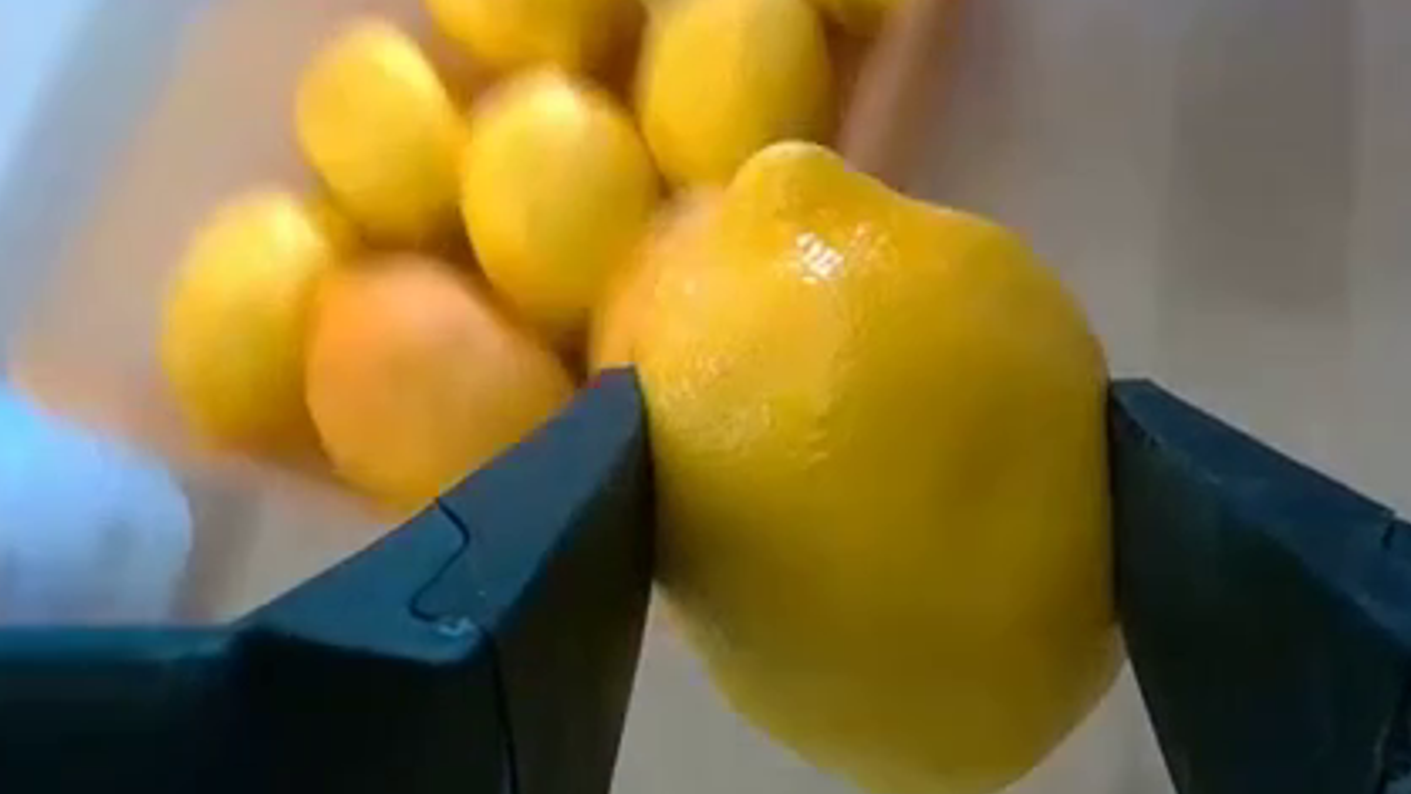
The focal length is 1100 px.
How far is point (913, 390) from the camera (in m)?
0.098
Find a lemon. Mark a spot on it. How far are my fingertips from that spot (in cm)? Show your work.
Where the fingertips would meet: at (873, 442), depth ≈ 11.0 cm
Lemon: at (555, 160), depth ≈ 27.0 cm
Ahead = object depth − fingertip depth = 27.0 − 11.0 = 16.0 cm
Right of the fingertips ≈ -6.4 cm
Down from the fingertips ≈ -4.1 cm
Straight-line distance = √(ahead² + right² + down²) = √(16.0² + (-6.4)² + (-4.1)²) = 17.7 cm
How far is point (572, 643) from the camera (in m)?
0.081
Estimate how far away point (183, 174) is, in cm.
28.7
